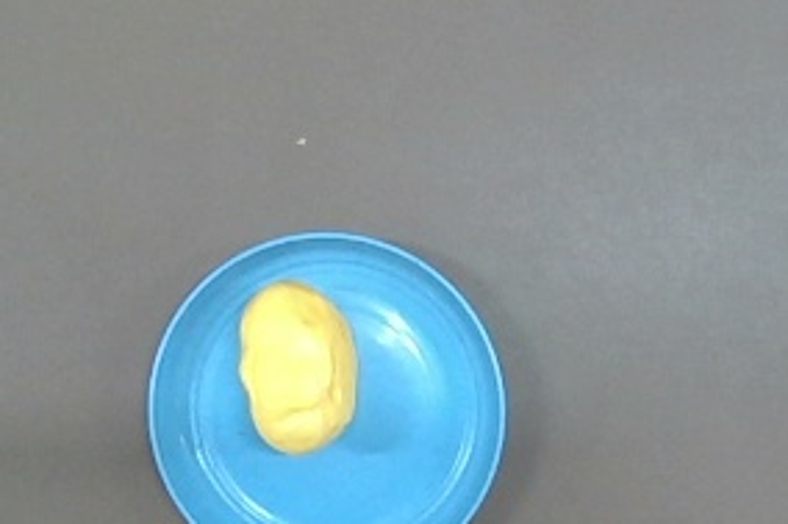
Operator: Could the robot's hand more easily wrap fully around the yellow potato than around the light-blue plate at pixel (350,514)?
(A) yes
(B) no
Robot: A
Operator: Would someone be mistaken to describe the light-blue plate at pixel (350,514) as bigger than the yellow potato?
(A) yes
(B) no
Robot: B
